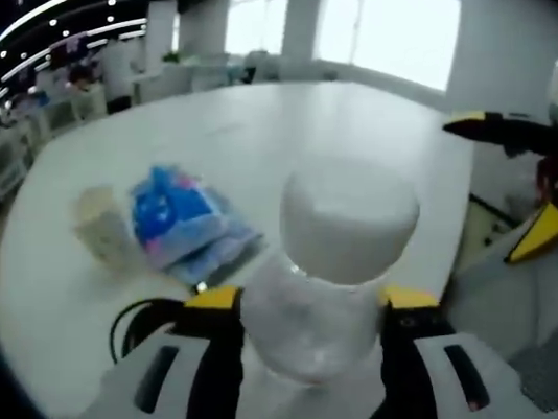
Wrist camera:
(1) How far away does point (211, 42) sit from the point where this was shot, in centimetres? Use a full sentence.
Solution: The camera sees point (211, 42) at a depth of 377.9 centimetres.
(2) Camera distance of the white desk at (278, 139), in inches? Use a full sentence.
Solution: In camera coordinates, the white desk at (278, 139) has a depth of 19.9 inches.
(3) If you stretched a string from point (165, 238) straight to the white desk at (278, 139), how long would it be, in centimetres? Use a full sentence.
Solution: The distance from point (165, 238) to the white desk at (278, 139) is 37.5 centimetres.
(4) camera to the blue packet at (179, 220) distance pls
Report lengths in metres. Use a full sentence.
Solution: In this image, the depth of the blue packet at (179, 220) is roughly 0.212 metres.
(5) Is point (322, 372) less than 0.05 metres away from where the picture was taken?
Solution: no
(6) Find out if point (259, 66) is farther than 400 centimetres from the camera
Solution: no
